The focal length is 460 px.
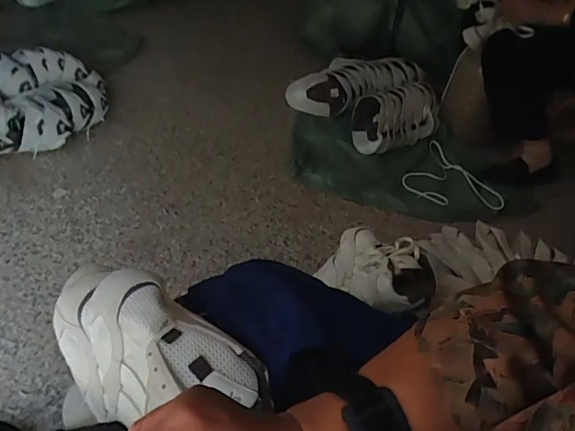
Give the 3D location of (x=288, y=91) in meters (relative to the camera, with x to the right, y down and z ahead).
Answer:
(0.003, -0.474, 1.723)

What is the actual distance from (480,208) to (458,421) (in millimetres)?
1089

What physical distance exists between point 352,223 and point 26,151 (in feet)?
3.09

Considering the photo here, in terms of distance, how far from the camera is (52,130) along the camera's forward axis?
1.28 metres

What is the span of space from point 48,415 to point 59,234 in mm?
444

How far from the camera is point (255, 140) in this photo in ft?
4.69

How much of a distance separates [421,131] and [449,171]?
24.8 centimetres

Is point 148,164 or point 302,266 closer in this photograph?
point 302,266

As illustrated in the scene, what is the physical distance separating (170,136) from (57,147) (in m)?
0.34

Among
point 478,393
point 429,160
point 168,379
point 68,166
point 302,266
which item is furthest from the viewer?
point 429,160

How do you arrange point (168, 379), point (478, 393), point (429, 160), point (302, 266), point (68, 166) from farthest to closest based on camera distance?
point (429, 160) → point (68, 166) → point (302, 266) → point (168, 379) → point (478, 393)

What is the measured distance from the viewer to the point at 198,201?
122.2cm

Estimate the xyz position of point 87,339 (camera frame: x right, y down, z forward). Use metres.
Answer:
(-0.188, 0.116, 0.430)

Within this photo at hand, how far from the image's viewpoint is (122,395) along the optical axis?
1.342 feet

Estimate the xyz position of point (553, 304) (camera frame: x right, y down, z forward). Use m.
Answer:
(0.163, 0.055, 0.285)

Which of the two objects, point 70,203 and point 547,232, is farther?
point 547,232

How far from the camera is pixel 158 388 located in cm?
39.2

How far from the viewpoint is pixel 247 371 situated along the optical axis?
1.388 ft

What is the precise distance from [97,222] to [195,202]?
25.0 centimetres

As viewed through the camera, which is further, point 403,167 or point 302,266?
point 403,167

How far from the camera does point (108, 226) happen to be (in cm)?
112.7

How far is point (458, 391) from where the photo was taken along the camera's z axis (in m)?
0.29

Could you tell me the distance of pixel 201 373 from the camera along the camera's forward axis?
40.6 centimetres
